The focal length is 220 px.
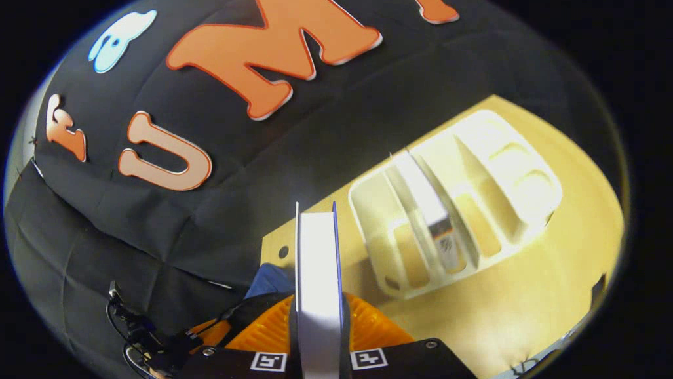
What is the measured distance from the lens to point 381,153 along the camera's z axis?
603mm

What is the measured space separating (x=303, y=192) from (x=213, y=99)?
424 mm

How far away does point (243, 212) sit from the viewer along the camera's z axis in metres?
0.675

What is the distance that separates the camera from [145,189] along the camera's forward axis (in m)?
0.484

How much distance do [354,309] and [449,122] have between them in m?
0.657

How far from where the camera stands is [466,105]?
1.689ft

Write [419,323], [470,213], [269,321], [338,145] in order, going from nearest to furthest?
[269,321], [419,323], [470,213], [338,145]

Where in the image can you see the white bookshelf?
(506, 162)

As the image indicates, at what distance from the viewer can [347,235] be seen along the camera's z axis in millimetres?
580

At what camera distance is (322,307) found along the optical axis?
4.50 inches

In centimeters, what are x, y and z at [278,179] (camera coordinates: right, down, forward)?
(-16.8, -3.3, 59.7)

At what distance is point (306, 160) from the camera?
22.02 inches

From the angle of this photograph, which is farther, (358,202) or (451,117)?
(451,117)

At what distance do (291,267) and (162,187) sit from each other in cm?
53.2

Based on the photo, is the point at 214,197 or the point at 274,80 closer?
the point at 274,80

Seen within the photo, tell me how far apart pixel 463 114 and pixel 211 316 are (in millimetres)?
1184

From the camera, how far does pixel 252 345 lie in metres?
0.063

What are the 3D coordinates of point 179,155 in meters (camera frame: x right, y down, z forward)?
(-0.400, -0.112, 0.423)
